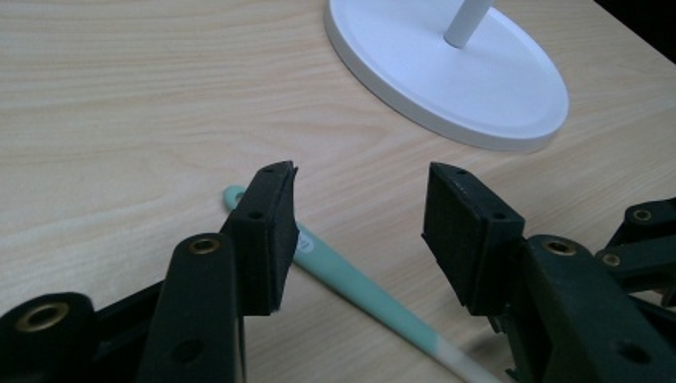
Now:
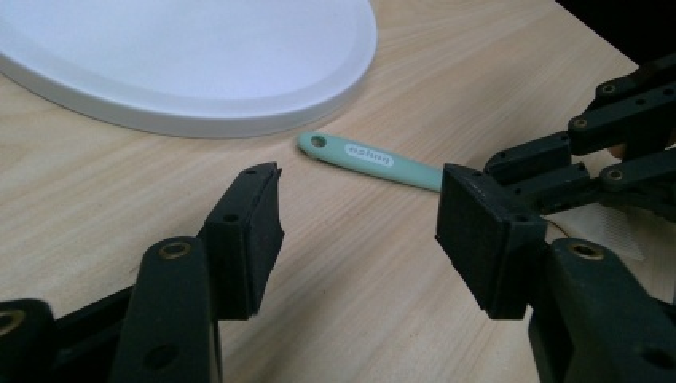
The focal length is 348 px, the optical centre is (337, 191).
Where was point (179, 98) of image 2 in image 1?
[462, 117]
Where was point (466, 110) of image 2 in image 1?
[631, 164]
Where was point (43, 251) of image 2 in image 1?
[405, 187]
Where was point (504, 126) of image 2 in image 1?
[664, 182]
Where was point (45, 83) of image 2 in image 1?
[395, 97]
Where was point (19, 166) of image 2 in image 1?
[385, 140]
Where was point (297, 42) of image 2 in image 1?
[516, 94]
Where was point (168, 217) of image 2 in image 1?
hidden
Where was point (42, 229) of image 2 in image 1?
[401, 175]
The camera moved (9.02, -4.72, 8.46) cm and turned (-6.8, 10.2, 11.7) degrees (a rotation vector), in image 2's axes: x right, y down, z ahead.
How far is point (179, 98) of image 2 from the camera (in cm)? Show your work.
Same point in image 1: (462, 117)
Lens distortion: small
With the camera's turn undone = (462, 117) rotated by (6.8, -10.2, -11.7) degrees = (378, 59)
Shift in x = 378 - 179 = 199 px
Pixels from centre = 378 - 337 = 41 px
Depth = (focal length × move right - pixels from centre × move ahead) / shift = (348 × 9.02 - 41 × 8.46) / 199 = (3138.96 - 346.86) / 199 = 2792.1 / 199 = 14.0 cm
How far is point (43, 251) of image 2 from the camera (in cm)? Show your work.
Same point in image 1: (405, 187)
Lens distortion: small
With the camera's turn undone = (405, 187) rotated by (6.8, -10.2, -11.7) degrees = (337, 139)
Shift in x = 337 - 43 = 294 px
Pixels from centre = 337 - 337 = 0 px
Depth = (focal length × move right - pixels from centre × move ahead) / shift = (348 × 9.02 - 0 × 8.46) / 294 = (3138.96 - 0) / 294 = 3138.96 / 294 = 10.7 cm
